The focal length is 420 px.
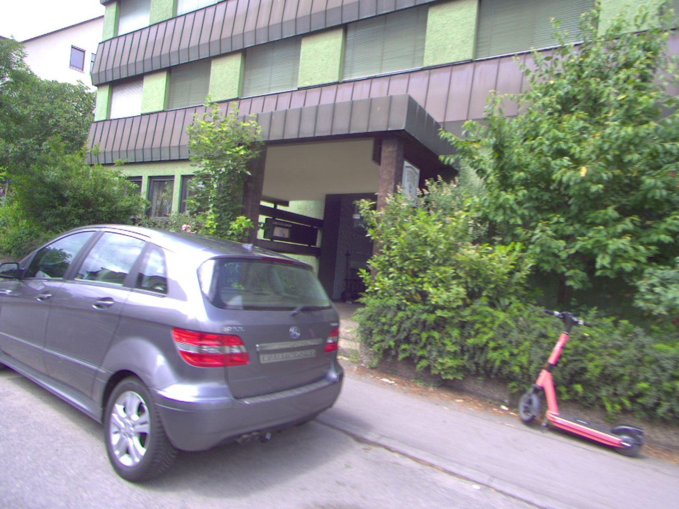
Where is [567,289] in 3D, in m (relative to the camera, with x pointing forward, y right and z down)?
(6.17, 3.46, 0.51)

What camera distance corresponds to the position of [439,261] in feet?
18.5

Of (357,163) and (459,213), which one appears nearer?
(459,213)

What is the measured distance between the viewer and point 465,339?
517 cm

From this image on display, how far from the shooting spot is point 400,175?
6.47m

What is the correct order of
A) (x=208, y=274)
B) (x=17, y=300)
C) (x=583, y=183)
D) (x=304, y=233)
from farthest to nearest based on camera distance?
(x=304, y=233)
(x=583, y=183)
(x=17, y=300)
(x=208, y=274)

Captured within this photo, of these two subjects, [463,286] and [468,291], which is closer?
[463,286]

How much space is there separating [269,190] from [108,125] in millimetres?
10909

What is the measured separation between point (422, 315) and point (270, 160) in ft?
13.5

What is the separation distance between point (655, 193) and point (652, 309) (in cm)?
126

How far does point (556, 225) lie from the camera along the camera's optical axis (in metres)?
5.63

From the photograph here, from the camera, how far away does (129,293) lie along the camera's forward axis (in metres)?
2.97

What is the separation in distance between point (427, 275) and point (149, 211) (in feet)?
37.0

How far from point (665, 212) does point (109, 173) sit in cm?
1389

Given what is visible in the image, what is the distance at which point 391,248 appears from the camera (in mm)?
6071

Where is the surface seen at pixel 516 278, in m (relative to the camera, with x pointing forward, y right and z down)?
(5.62, 2.43, 0.32)

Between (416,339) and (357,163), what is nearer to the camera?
(416,339)

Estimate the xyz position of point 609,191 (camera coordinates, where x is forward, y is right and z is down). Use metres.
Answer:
(5.15, 3.41, -0.77)

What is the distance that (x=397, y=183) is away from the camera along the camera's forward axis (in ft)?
20.9

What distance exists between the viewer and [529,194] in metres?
5.70

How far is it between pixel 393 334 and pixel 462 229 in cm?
162

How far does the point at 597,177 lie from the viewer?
482 centimetres

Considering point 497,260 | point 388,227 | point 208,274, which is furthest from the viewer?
point 388,227
